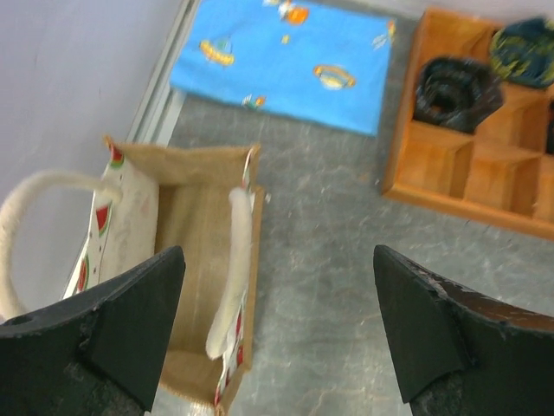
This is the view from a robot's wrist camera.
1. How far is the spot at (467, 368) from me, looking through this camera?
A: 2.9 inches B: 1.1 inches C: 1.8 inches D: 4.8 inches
A
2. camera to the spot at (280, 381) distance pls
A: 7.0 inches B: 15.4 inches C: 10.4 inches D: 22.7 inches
B
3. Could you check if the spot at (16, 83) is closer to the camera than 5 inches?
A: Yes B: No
B
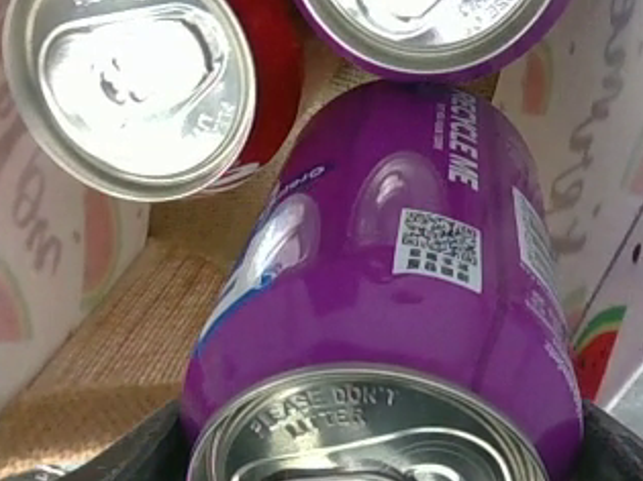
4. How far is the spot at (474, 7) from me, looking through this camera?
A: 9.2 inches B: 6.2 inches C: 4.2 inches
B
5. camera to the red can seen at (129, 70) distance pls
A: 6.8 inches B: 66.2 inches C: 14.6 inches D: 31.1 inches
A
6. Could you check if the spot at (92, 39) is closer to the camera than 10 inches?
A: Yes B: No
A
